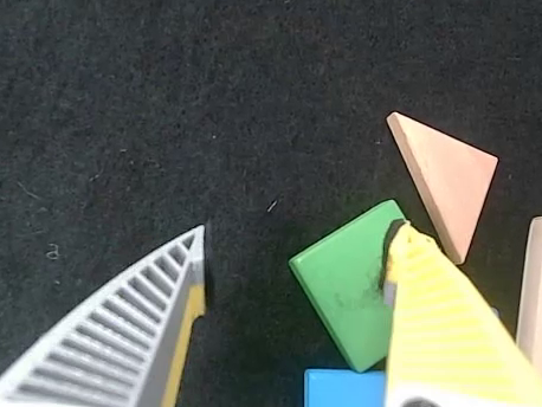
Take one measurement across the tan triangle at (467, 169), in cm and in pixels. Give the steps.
Real size ≈ 2.6 cm
Edges: (419, 191), (494, 157)
Size in pixels = √((494 - 419)² + (191 - 157)²) = 82 px
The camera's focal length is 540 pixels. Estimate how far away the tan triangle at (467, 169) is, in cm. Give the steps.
Distance from the camera = focal length · real size / size in pixels = 540 · 2.6 / 82 = 17.1 cm
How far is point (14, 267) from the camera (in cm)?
15.1
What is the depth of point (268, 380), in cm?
15.0
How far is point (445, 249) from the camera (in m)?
0.163
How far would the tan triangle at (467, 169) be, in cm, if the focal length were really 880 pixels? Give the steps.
Distance from the camera = focal length · real size / size in pixels = 880 · 2.6 / 82 = 27.9 cm
